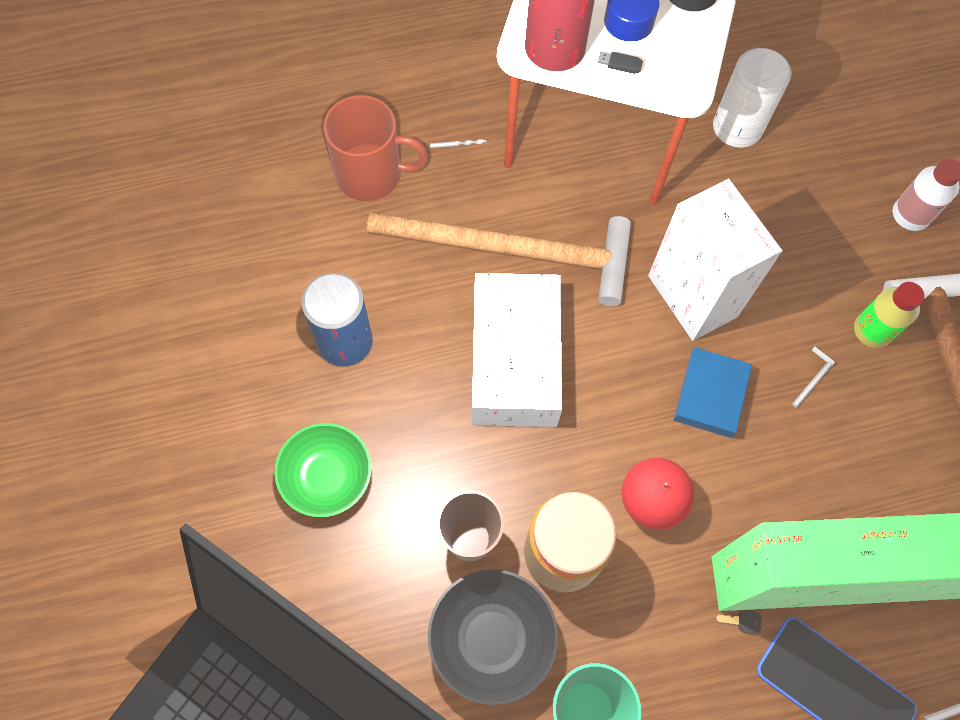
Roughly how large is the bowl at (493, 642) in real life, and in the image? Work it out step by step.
Actual span: about 13.4 cm
Opposite edges: (493, 569), (493, 704)
Span in the image = 704 - 569 = 135 px
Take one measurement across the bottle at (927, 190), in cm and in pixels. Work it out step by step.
Actual span: about 5.0 cm
Opposite edges: (914, 179), (945, 207)
Span in the image = sqrt((945 - 914)^2 + (207 - 179)^2) = 42 px
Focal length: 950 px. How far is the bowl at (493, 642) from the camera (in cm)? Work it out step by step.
Depth = focal length * actual span / span in the image = 950 * 13.4 / 135 = 94.3 cm
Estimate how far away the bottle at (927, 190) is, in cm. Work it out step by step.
Depth = focal length * actual span / span in the image = 950 * 5.0 / 42 = 113.1 cm
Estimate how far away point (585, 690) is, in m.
0.988
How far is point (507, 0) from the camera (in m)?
1.314
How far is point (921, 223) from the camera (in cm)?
117.6
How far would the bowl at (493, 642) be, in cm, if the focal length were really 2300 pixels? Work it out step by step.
Depth = focal length * actual span / span in the image = 2300 * 13.4 / 135 = 228.3 cm
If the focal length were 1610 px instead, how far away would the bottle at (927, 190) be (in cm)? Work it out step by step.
Depth = focal length * actual span / span in the image = 1610 * 5.0 / 42 = 191.7 cm
